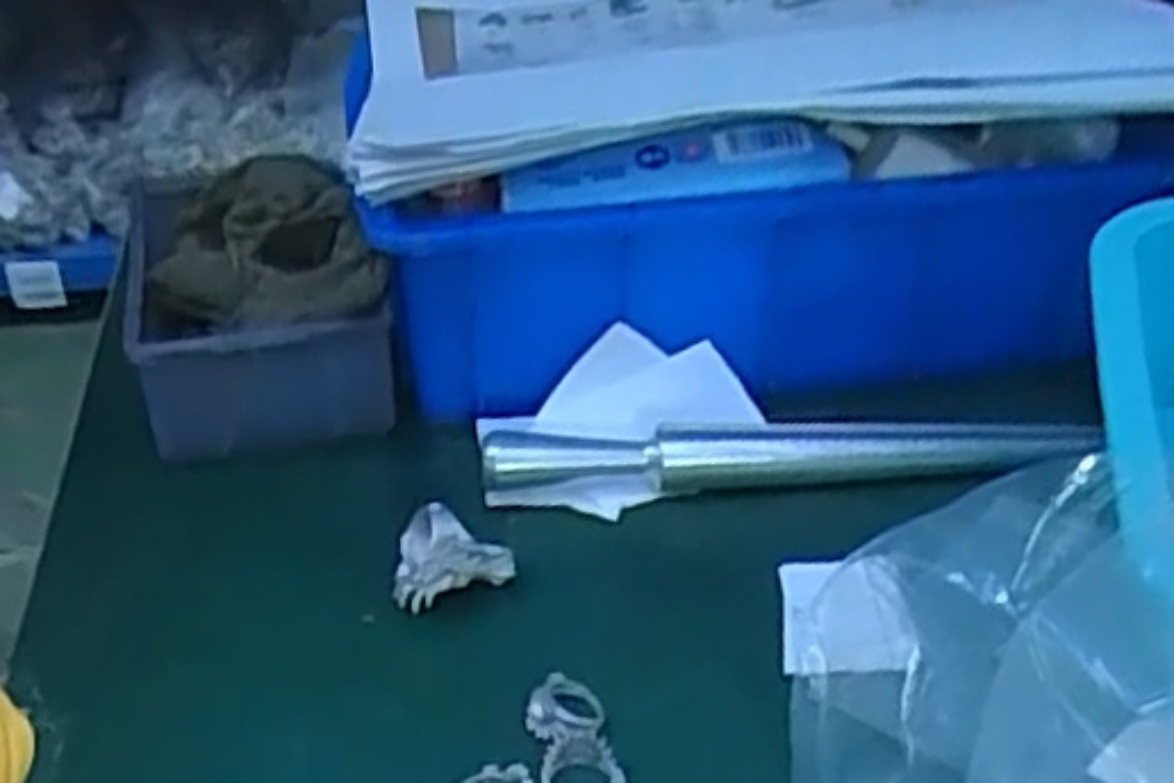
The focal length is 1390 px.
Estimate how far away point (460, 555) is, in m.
0.432
